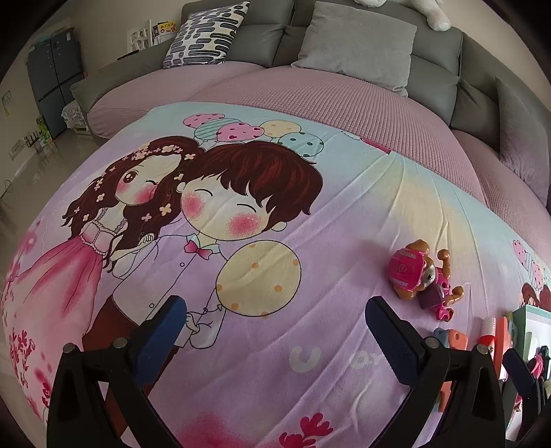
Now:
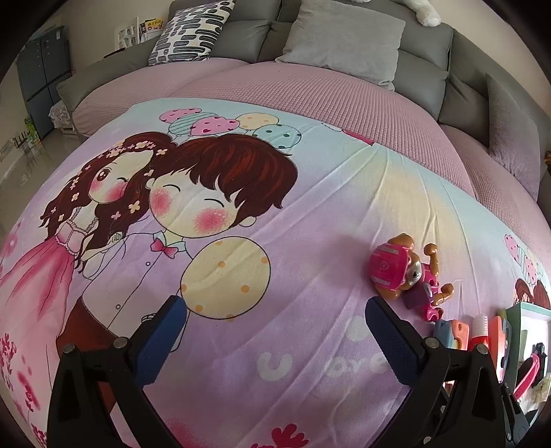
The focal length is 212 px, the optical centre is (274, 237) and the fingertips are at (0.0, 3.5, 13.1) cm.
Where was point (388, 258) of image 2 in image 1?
[406, 262]
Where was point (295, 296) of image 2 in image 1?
[324, 295]
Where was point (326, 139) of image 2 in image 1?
[347, 148]
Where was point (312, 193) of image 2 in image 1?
[337, 201]
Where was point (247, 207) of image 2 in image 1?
[277, 212]
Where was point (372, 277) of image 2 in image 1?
[391, 279]
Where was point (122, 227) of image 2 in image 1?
[153, 229]
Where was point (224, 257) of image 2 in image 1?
[257, 259]
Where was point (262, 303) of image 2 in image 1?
[294, 301]
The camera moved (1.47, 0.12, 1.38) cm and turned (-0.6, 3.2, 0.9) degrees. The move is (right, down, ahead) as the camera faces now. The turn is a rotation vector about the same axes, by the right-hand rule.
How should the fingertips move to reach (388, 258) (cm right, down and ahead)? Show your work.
In image 1: (406, 262)
Lens distortion: too large to triangulate
Depth ≈ 12.4 cm
Right of the camera ≈ 7.4 cm
Down from the camera ≈ 1.4 cm
From the fingertips = (right, down, depth) - fingertips = (7.4, 1.4, 12.4) - (0.0, 3.5, 13.1) = (7.4, -2.1, -0.7) cm
Between the fingers? no
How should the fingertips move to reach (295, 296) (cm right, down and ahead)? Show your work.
In image 1: (324, 295)
Lens distortion: too large to triangulate
Depth ≈ 13.9 cm
Right of the camera = (x - centre x) * depth / focal length = (295 - 274) * 13.9 / 212 = 1.4 cm
Down from the camera = (y - centre y) * depth / focal length = (296 - 237) * 13.9 / 212 = 3.9 cm
From the fingertips = (right, down, depth) - fingertips = (1.4, 3.9, 13.9) - (0.0, 3.5, 13.1) = (1.4, 0.4, 0.8) cm
Between the fingers? maybe
